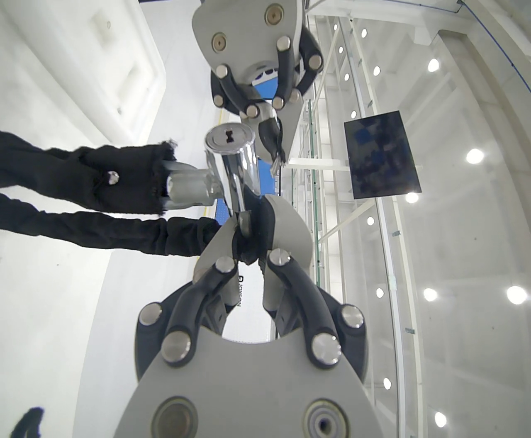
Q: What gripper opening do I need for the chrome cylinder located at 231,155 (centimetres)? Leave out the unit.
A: 2.1
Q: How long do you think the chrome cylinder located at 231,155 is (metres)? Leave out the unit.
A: 0.041
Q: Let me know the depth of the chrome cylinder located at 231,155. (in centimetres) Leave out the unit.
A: 7.8
